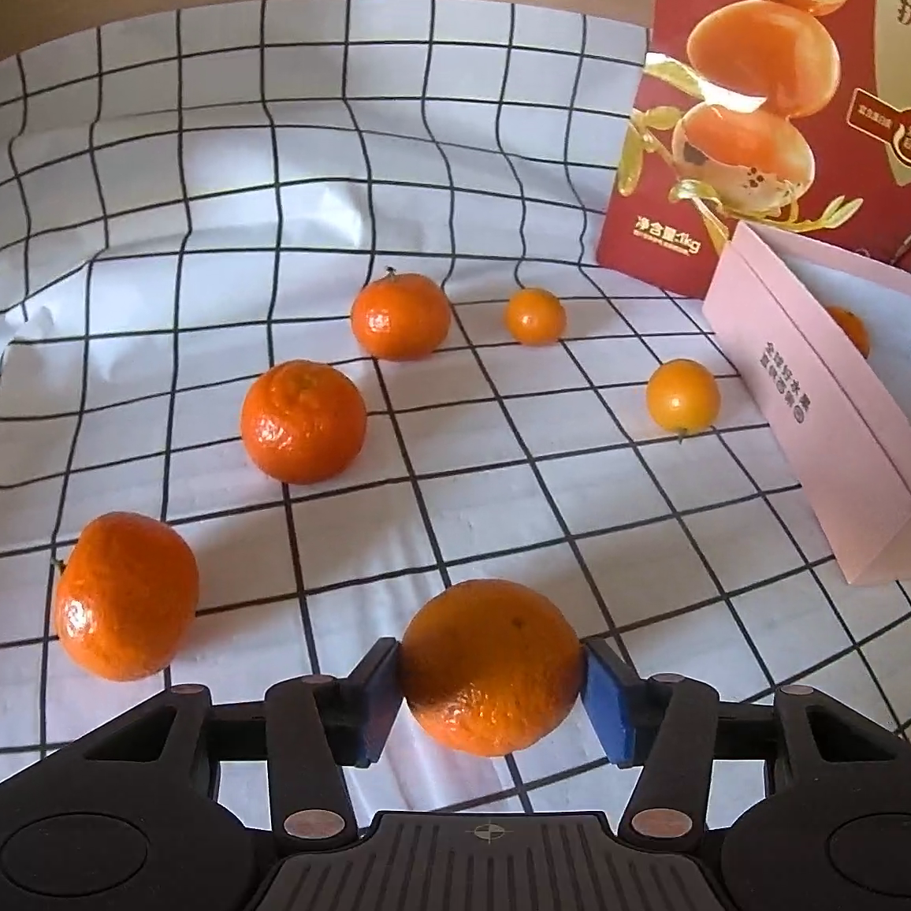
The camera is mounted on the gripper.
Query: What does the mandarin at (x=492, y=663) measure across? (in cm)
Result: Just about 4.2 cm.
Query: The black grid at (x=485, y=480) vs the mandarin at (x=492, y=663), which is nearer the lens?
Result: The mandarin, I think.
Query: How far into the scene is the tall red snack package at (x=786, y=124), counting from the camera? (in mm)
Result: Maybe 244 mm.
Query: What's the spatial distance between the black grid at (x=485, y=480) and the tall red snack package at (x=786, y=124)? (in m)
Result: Estimated: 0.265 m.
